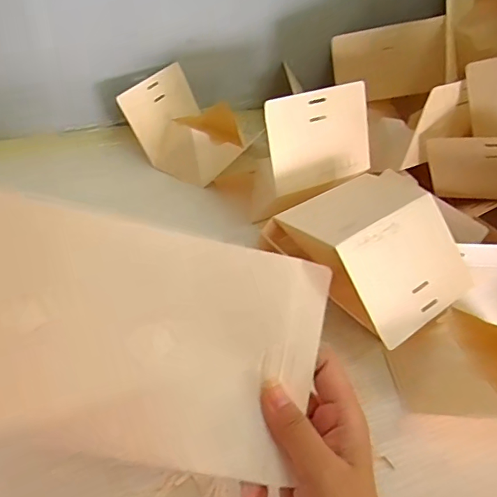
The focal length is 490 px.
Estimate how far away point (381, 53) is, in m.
0.58
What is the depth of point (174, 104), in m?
0.60
